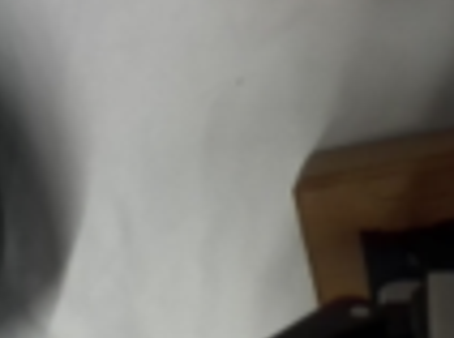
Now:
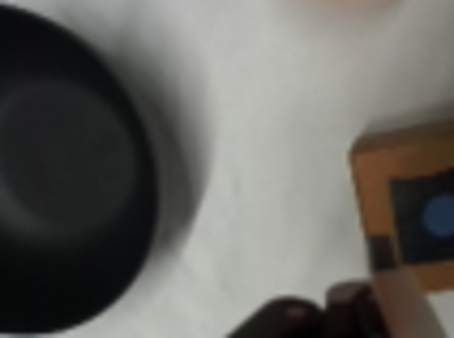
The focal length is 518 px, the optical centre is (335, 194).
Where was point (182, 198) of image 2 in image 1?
[41, 247]
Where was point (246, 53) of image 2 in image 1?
[127, 19]
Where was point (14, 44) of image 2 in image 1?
out of view
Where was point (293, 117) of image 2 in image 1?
[208, 122]
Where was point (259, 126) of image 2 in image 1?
[154, 136]
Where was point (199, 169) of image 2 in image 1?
[64, 202]
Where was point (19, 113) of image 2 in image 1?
out of view
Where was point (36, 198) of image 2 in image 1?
out of view
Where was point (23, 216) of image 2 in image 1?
out of view
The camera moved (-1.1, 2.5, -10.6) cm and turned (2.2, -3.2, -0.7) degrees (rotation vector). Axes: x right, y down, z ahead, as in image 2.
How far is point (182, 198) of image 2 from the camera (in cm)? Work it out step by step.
Same point in image 1: (41, 247)
Lens distortion: small
With the camera's turn undone = (41, 247) rotated by (-2.2, 3.2, 0.7) degrees = (76, 262)
Parallax in x = 76 - 182 = -106 px
Pixels from centre = 76 - 335 = -259 px
Depth = (focal length · move right - pixels from centre · move ahead) / parallax = (518 · (-1.1) - (-259) · (-10.6)) / (-106) = (-569.8 - 2745.4) / (-106) = -3315.2 / (-106) = 31.3 cm
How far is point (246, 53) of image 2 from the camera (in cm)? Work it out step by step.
Same point in image 1: (127, 19)
Lens distortion: small
With the camera's turn undone = (127, 19) rotated by (-2.2, 3.2, 0.7) degrees = (164, 42)
Parallax in x = 164 - 246 = -82 px
Pixels from centre = 164 - 335 = -171 px
Depth = (focal length · move right - pixels from centre · move ahead) / parallax = (518 · (-1.1) - (-171) · (-10.6)) / (-82) = (-569.8 - 1812.6) / (-82) = -2382.4 / (-82) = 29.1 cm
